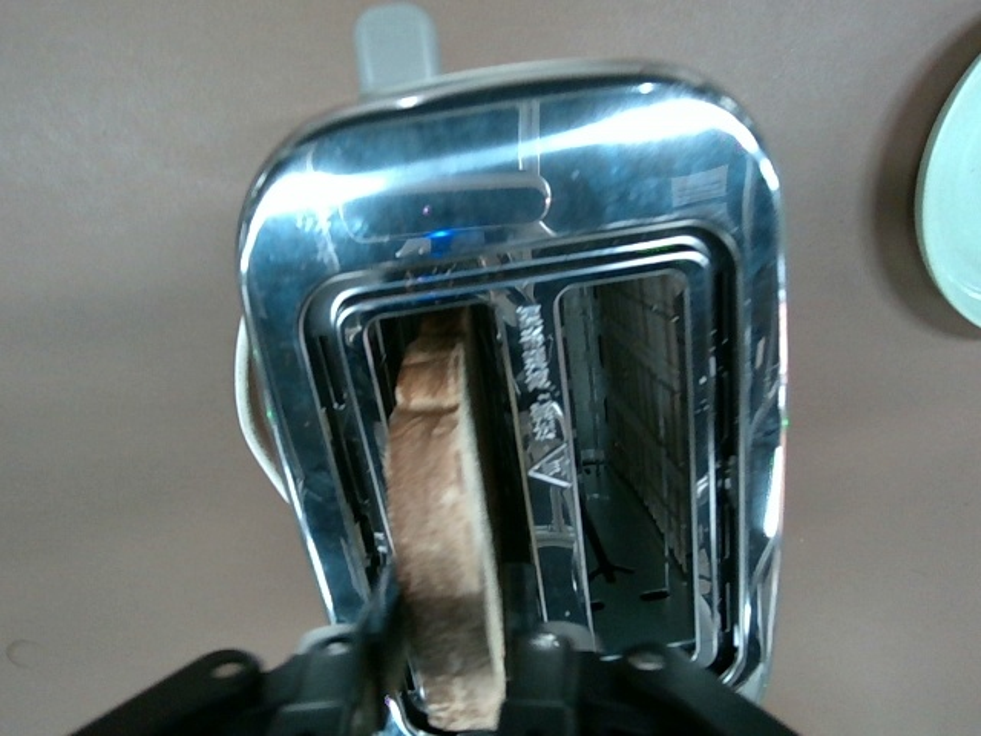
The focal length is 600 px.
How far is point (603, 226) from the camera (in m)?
0.152
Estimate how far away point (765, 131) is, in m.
0.328
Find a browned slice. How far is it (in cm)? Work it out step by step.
Location: (434, 474)
Edge pixels: (391, 527), (488, 518)
Size in pixels = √((488 − 391)² + (527 − 518)²) = 97 px
True size ≈ 2.2 cm
Distance from the camera = focal length × true size / size in pixels = 600 × 2.2 / 97 = 13.6 cm
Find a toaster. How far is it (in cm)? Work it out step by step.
Location: (584, 203)
Edge pixels: (511, 68), (511, 627)
Size in pixels = 627 − 68 = 559 px
True size ≈ 13.3 cm
Distance from the camera = focal length × true size / size in pixels = 600 × 13.3 / 559 = 14.3 cm
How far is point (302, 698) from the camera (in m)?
0.099
